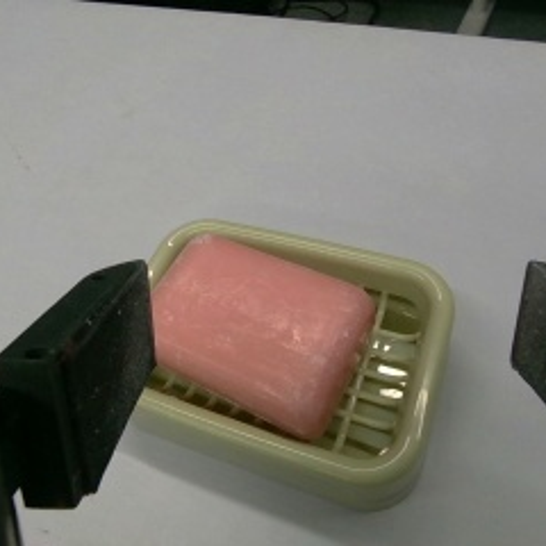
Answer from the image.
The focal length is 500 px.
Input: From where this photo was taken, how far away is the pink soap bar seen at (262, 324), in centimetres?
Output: 16.7 centimetres.
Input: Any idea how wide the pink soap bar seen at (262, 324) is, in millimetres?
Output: 51 millimetres.
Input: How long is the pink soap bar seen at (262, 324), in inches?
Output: 3.0 inches.
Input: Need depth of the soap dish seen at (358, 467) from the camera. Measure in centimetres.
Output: 14.9 centimetres.
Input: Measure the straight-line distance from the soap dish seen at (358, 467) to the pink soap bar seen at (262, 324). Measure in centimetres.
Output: 5.4 centimetres.
